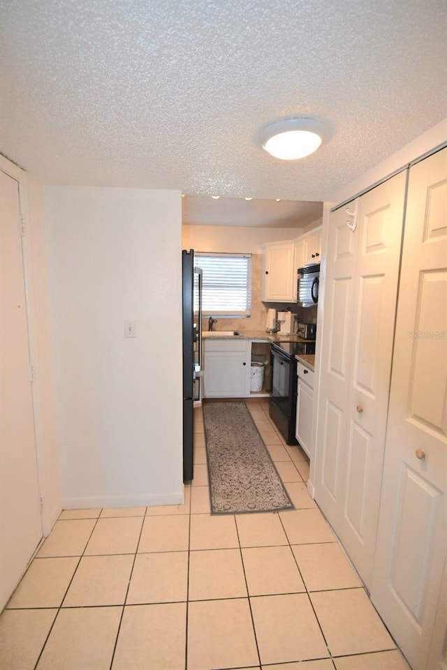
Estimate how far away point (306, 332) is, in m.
3.451
